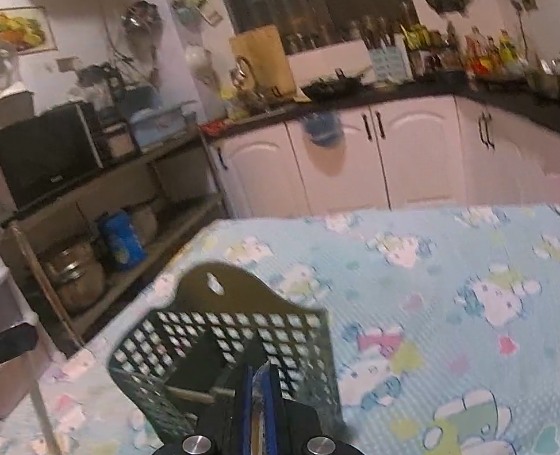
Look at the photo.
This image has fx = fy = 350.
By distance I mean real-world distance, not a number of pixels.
| distance from point (273, 38) to point (104, 48) | 3.3 ft |
| depth at point (183, 37) | 6.2 ft |
| point (110, 101) to point (183, 37) straight line | 3.1 ft |
| farther of point (104, 48) and point (110, 101) | point (104, 48) |
| 3D distance between point (244, 161) and point (91, 385) | 4.9 ft |
| depth of point (244, 161) | 5.9 ft |
| point (117, 405) depth (from camera) | 1.2 ft |
| point (91, 385) depth value | 1.3 ft |
